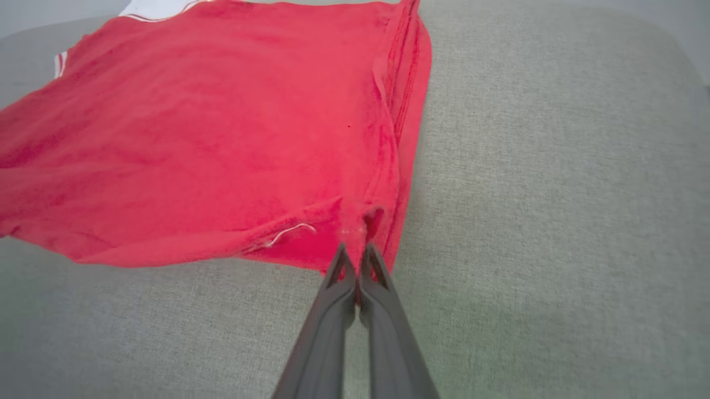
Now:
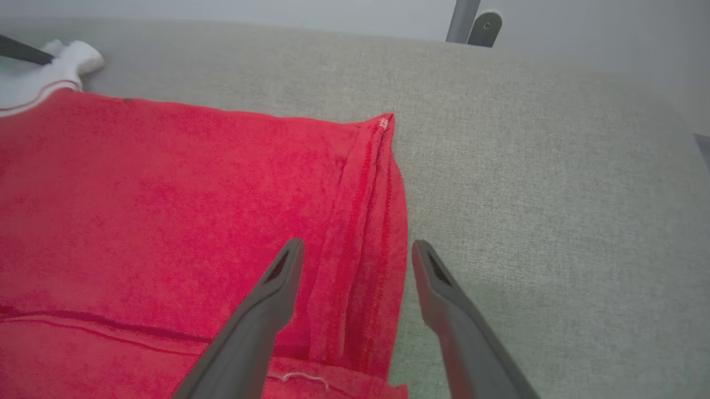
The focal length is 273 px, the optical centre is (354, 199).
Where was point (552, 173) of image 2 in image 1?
[546, 67]
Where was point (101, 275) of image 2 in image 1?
[201, 145]
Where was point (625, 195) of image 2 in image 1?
[611, 81]
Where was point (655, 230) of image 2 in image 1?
[639, 103]
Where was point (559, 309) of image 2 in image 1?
[556, 152]
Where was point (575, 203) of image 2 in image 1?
[567, 85]
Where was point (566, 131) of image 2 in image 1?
[558, 41]
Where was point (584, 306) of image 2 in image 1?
[577, 151]
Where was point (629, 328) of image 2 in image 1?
[619, 166]
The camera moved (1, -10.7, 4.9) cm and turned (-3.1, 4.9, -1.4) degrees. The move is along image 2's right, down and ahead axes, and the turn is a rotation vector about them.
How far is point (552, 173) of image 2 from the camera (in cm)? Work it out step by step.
In image 1: (546, 67)
Lens distortion: small
With the camera's turn undone = (546, 67) rotated by (3.1, -4.9, 1.4) degrees = (521, 61)
Shift in y = 61 - 173 = -112 px
Pixels from centre = 61 - 199 = -138 px
Depth = (focal length · move down - pixels from centre · move ahead) / shift = (273 · (-10.7) - (-138) · 4.9) / (-112) = (-2921.1 - (-676.2)) / (-112) = -2244.9 / (-112) = 20.0 cm
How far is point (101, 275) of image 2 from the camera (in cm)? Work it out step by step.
In image 1: (201, 145)
Lens distortion: too large to triangulate
Estimated depth ≈ 16.1 cm
